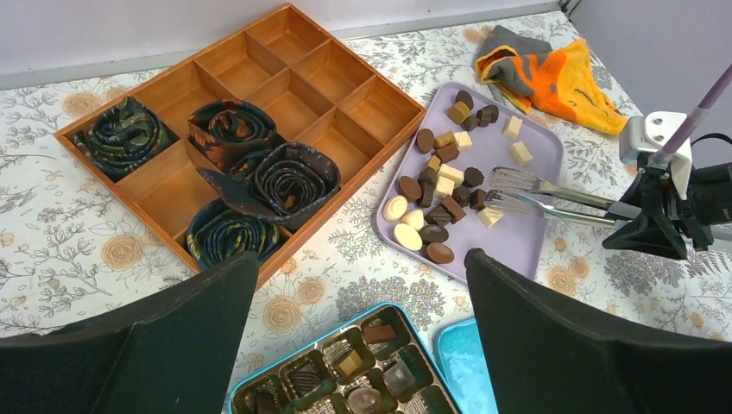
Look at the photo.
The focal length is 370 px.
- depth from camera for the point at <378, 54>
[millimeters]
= 596
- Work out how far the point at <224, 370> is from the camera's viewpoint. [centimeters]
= 11.5
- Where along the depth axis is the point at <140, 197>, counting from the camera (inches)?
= 16.0
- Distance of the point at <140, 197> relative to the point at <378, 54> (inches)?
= 15.9
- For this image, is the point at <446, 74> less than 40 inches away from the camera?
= Yes.
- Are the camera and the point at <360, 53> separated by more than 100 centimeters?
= No.
